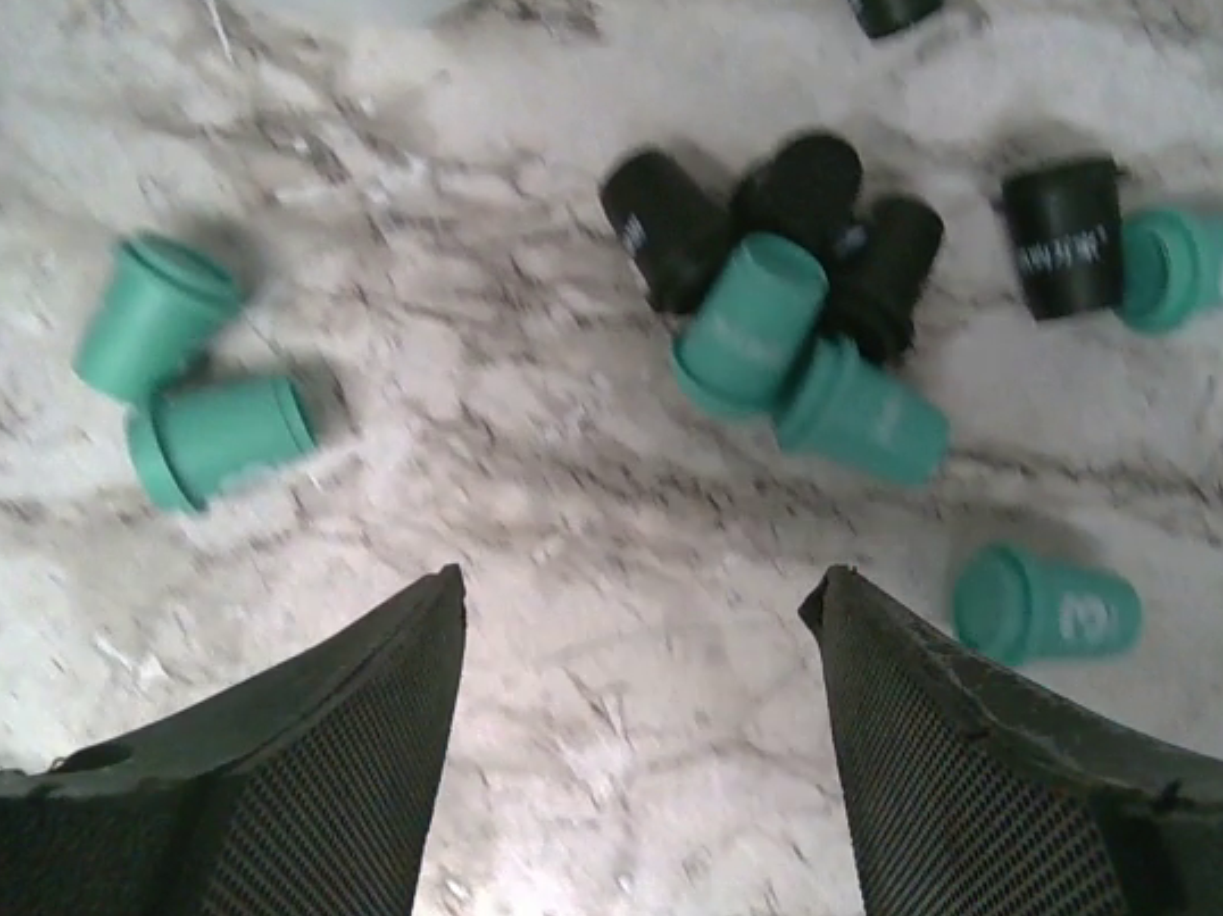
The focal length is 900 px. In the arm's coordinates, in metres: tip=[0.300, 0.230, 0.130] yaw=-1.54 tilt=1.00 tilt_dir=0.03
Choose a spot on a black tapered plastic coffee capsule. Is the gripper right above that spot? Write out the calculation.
Black tapered plastic coffee capsule: pixel (674, 228)
Spot straight below the gripper: (637, 597)
Gap right in the image ~ 0.011 m
Gap up in the image ~ 0.098 m
Image right, in the arm's axes = (cos(yaw), sin(yaw)) = (cos(-1.54), sin(-1.54)) = (0.031, -1.000)
Image up, in the arm's axes = (-sin(yaw), cos(yaw)) = (1.000, 0.031)
Move = gap right * image right + gap up * image up = 0.011 * (0.031, -1.000) + 0.098 * (1.000, 0.031) = (0.098, -0.008) m
New position = tip + move = (0.300, 0.230) + (0.098, -0.008) = (0.398, 0.222) m
Distance to move = sqrt(0.098**2 + (-0.008)**2) = 0.098 m
Lined up (within 0.02 m)? 0.098 >= 0.02, so no
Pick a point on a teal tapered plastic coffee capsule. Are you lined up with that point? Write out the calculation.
Teal tapered plastic coffee capsule: pixel (167, 301)
Spot straight below the gripper: (637, 597)
Gap right in the image ~ -0.125 m
Gap up in the image ~ 0.078 m
Image right, in the arm's axes = (cos(yaw), sin(yaw)) = (cos(-1.54), sin(-1.54)) = (0.031, -1.000)
Image up, in the arm's axes = (-sin(yaw), cos(yaw)) = (1.000, 0.031)
Move = gap right * image right + gap up * image up = -0.125 * (0.031, -1.000) + 0.078 * (1.000, 0.031) = (0.074, 0.127) m
New position = tip + move = (0.300, 0.230) + (0.074, 0.127) = (0.374, 0.357) m
Distance to move = sqrt(0.074**2 + 0.127**2) = 0.147 m
Lined up (within 0.02 m)? 0.147 >= 0.02, so no
